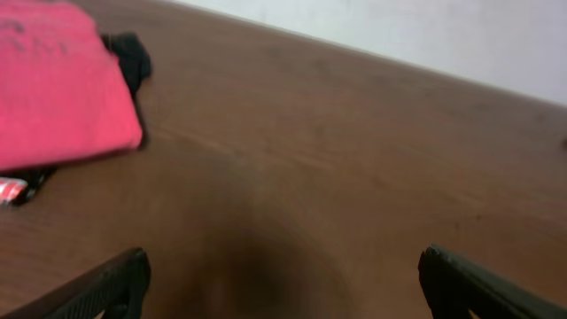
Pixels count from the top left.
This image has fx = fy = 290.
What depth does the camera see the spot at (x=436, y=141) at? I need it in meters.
0.418 m
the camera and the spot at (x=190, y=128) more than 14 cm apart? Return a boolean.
true
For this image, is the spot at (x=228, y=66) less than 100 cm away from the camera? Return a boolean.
true
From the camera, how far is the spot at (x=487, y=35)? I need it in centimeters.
53.1 cm
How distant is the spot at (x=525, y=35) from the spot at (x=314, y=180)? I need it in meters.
0.525 m
